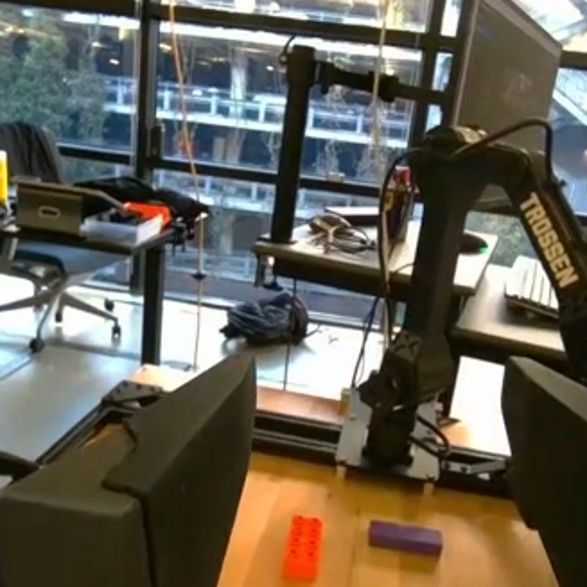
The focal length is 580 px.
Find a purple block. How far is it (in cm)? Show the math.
Pixel: (417, 539)
Edge pixels: (368, 532), (443, 544)
Size in pixels = sqrt((443 - 368)^2 + (544 - 532)^2) = 76 px
True size: about 7.6 cm
Distance from the camera = focal length * true size / size in pixels = 580 * 7.6 / 76 = 58.0 cm
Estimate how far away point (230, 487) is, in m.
0.088
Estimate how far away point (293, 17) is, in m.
3.266
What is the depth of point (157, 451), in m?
0.068
